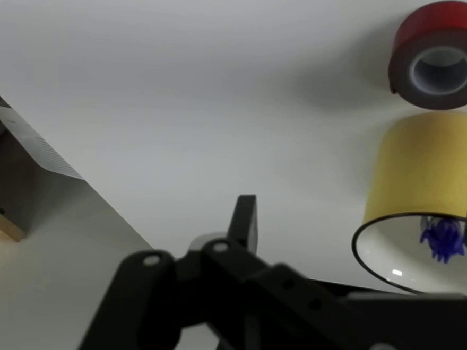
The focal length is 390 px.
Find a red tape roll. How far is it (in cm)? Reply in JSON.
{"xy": [443, 68], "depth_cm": 22.4}
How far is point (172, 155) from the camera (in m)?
0.379
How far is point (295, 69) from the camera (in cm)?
25.7
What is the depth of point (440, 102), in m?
0.216
